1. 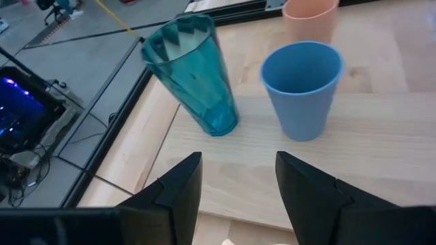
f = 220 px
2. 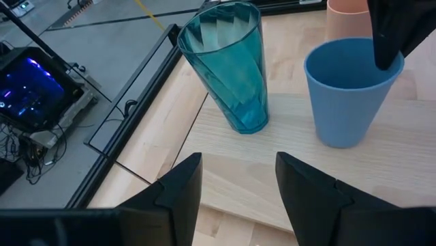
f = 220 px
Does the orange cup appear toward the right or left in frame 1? right
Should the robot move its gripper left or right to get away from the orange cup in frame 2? left
